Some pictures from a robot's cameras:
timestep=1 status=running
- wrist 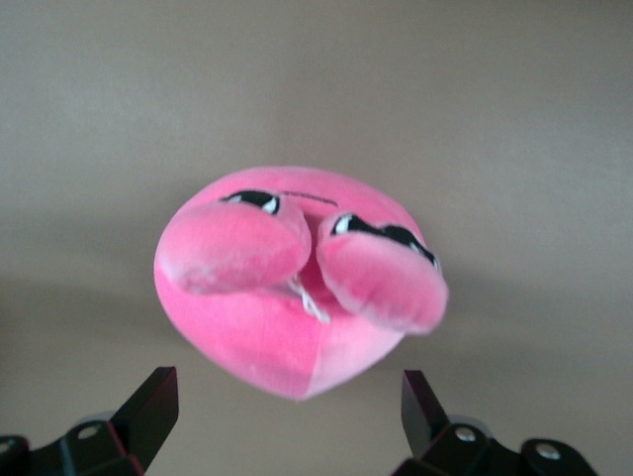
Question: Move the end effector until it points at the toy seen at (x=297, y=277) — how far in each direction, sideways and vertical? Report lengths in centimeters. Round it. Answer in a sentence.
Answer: The sideways and vertical offset from the gripper's axis to the toy seen at (x=297, y=277) is 0 centimeters to the right and 4 centimeters up.

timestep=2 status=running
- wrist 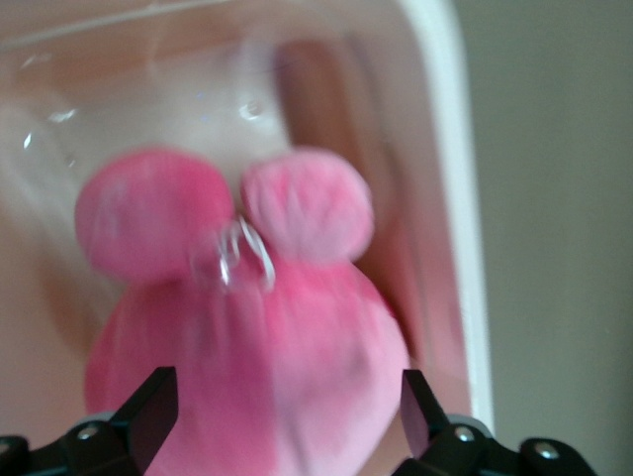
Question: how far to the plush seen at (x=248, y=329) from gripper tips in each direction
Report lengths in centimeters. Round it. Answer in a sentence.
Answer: I can touch the plush seen at (x=248, y=329) with my fingertips by moving 2 centimeters to the left, 1 centimeter up and 2 centimeters forward.

